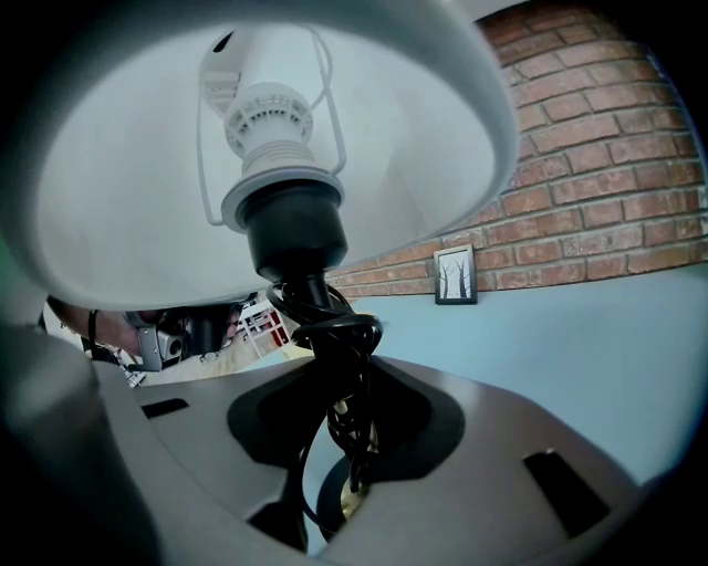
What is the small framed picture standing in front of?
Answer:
A brick wall
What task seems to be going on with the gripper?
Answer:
The gripper seems to be reaching around a lamp's stem, perhaps to grasp or move the lamp.
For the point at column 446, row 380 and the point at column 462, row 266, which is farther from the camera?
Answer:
point at column 462, row 266
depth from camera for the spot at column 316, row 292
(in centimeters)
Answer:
9.0
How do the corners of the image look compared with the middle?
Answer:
The corners are dark and shadowed, while the middle is brighter.
